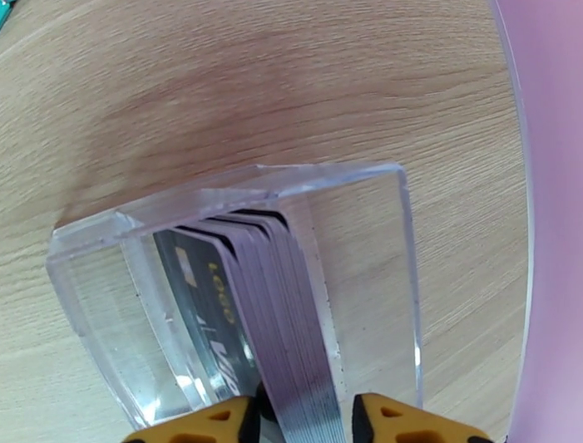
### What's the depth to the credit cards at (207, 308)?
~3.8 inches

### How far does the point at (461, 296) sit from the credit cards at (207, 308)?
~6.1 inches

### Give me the depth of the point at (457, 139).
~6.5 inches

### For the log: distance between the point at (563, 189) and the point at (373, 311)?
~8.1 inches

### What's the distance to the point at (546, 283) from the camera position?
~10.2 inches

### Please determine whether the point at (461, 296) is closer to the camera than the point at (312, 241).
Nope

### Could you estimate how far the point at (373, 311) is from the camera?
~6.6 inches

